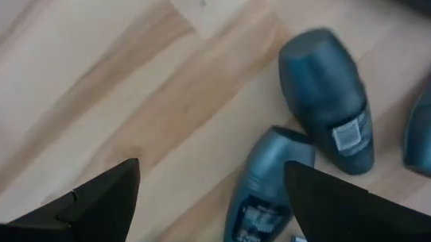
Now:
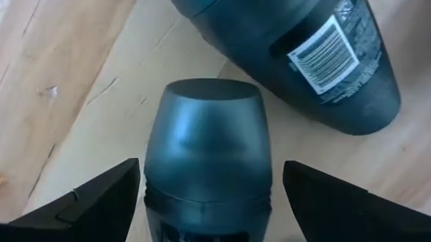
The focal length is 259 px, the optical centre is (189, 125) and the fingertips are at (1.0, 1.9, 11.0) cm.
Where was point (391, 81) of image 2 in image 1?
[371, 152]
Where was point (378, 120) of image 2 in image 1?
[360, 169]
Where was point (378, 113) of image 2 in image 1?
[361, 165]
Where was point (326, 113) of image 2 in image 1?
[338, 160]
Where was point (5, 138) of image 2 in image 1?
[152, 129]
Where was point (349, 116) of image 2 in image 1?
[348, 164]
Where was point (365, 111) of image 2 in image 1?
[356, 163]
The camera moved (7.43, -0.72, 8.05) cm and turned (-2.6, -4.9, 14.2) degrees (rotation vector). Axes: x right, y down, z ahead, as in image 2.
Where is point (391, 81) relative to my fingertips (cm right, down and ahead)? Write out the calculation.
In image 1: (371, 152)
Lens distortion: small, but the parallax is too slight for a reliable depth
Depth ≈ 9.1 cm
Right of the camera ≈ 7.3 cm
Down from the camera ≈ -1.6 cm
Offset = (right, down, depth) - fingertips = (7.3, -1.6, 9.1) - (1.0, 1.9, 11.0) = (6.3, -3.5, -1.9) cm
Between the fingers? no
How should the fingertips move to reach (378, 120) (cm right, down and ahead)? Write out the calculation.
In image 1: (360, 169)
Lens distortion: small, but the parallax is too slight for a reliable depth
Depth ≈ 9.7 cm
Right of the camera = (x - centre x) × depth / focal length = (378 - 189) × 9.7 / 259 = 7.1 cm
Down from the camera = (y - centre y) × depth / focal length = (120 - 125) × 9.7 / 259 = -0.2 cm
Offset = (right, down, depth) - fingertips = (7.1, -0.2, 9.7) - (1.0, 1.9, 11.0) = (6.1, -2.1, -1.3) cm
Between the fingers? no
